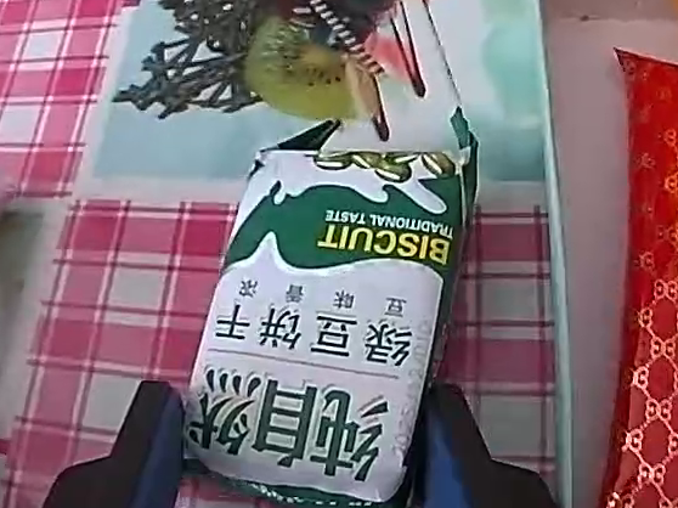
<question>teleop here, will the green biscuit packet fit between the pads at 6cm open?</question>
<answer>yes</answer>
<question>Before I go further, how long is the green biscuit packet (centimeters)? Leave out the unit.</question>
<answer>6.2</answer>
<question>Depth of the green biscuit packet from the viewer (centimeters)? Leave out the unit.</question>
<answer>12.6</answer>
